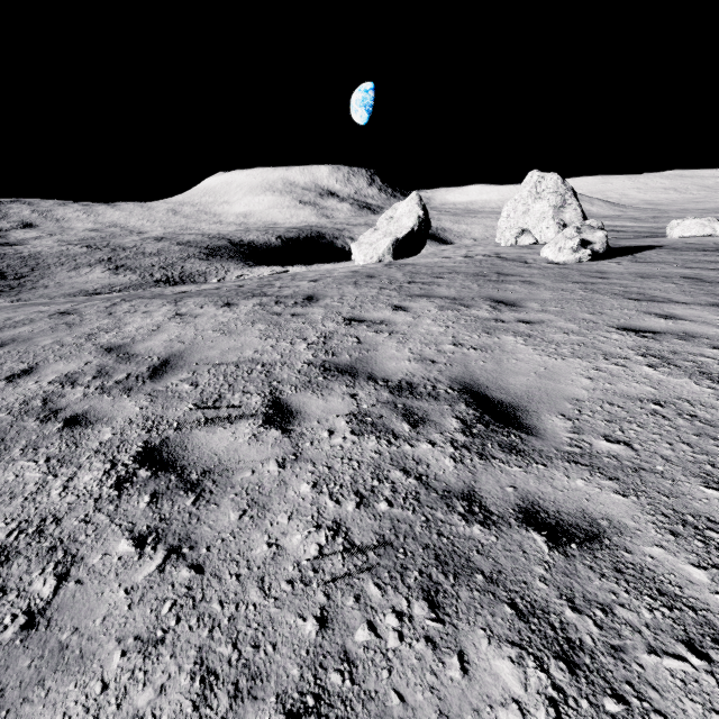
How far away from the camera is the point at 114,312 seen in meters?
8.88

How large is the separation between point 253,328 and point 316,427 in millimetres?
3682

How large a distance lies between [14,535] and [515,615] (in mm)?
2825

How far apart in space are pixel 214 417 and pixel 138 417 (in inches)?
30.5

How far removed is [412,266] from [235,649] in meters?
13.7

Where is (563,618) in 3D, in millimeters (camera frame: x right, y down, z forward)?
(878, 1115, 1548)

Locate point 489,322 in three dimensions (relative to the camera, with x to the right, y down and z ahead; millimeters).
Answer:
(2027, -570, 5617)

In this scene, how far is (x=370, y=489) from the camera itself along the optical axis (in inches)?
93.0

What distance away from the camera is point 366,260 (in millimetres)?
30188

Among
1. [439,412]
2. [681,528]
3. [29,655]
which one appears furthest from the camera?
[439,412]

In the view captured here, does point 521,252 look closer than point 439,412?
No

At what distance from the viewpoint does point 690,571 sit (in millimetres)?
1711

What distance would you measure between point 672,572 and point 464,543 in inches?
37.4

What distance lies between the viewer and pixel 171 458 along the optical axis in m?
2.81

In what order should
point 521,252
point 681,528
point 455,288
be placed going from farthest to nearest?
point 521,252
point 455,288
point 681,528

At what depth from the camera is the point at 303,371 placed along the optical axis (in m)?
4.37

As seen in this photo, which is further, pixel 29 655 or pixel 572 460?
pixel 572 460

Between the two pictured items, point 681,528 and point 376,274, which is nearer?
point 681,528

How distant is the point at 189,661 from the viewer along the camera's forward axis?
147cm

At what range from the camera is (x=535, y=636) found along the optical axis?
58.6 inches

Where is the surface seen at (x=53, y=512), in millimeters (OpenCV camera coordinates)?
(-1981, 992, 2326)

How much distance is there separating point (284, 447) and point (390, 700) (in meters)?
1.79

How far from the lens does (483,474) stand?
2.44 m
